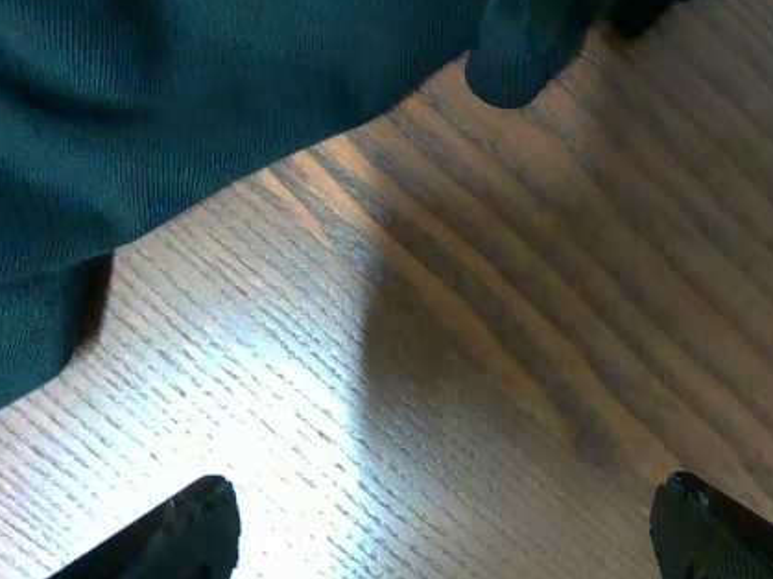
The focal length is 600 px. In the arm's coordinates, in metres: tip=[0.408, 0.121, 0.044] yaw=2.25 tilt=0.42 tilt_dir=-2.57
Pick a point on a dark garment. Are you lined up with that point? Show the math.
Dark garment: at (80, 89)
Going straight down, the gripper lands at: (433, 420)
Offset right in the image ≈ -0.073 m
Offset up in the image ≈ 0.073 m
Image right, in the arm's axes = (cos(yaw), sin(yaw)) = (cos(2.25), sin(2.25)) = (-0.628, 0.778)
Image up, in the arm's axes = (-sin(yaw), cos(yaw)) = (-0.778, -0.628)
Move = offset right * image right + offset up * image up = -0.073 * (-0.628, 0.778) + 0.073 * (-0.778, -0.628) = (-0.011, -0.103) m
New position = tip + move = (0.408, 0.121) + (-0.011, -0.103) = (0.397, 0.018) m
Length of the move = sqrt((-0.011)^2 + (-0.103)^2) = 0.104 m
Lined up (within 0.02 m)? 0.104 >= 0.02, so no
